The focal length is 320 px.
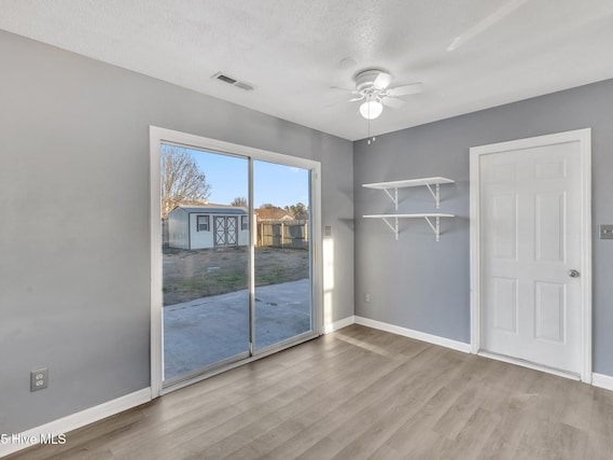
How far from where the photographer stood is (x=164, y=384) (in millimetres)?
2725

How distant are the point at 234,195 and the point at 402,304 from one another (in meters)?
2.46

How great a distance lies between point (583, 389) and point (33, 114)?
4645 millimetres

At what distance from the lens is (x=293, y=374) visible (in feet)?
9.93

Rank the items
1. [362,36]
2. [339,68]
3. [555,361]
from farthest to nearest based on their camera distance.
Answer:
[555,361]
[339,68]
[362,36]

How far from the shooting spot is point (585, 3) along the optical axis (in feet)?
5.63

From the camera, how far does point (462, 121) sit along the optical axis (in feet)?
11.4

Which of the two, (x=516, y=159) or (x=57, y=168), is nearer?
(x=57, y=168)

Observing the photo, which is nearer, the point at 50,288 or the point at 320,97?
the point at 50,288

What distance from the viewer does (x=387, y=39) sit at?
6.74 feet

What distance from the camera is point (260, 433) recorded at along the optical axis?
2.18 metres

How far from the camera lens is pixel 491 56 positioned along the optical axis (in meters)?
2.25

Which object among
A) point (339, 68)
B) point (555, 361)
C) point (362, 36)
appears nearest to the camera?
point (362, 36)

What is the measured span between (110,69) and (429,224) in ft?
11.2

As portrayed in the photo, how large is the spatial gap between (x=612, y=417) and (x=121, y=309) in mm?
3701

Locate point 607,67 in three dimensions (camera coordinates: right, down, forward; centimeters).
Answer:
(233, -126, 242)

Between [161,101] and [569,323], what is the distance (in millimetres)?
4117

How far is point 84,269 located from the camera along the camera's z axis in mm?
2295

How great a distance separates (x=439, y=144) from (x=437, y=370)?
2430 millimetres

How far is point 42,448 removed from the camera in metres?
2.06

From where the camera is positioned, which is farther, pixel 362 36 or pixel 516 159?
pixel 516 159

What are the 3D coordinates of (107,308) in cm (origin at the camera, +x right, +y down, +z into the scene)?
(-147, 58, 239)

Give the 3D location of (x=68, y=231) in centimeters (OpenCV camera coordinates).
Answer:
(-164, 1, 223)
